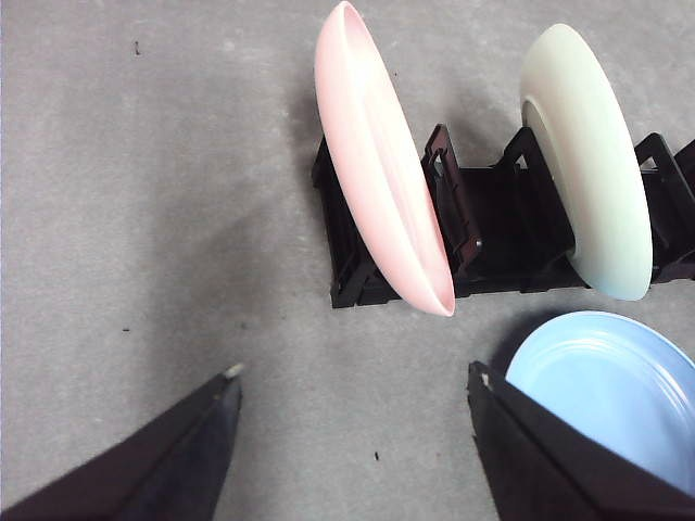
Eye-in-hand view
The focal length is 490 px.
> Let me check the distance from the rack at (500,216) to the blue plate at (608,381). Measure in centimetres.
15.4
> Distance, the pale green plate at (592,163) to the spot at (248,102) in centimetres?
28.4
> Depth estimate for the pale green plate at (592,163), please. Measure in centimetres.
27.0
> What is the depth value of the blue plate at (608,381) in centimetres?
38.2
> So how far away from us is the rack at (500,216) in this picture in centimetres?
42.1
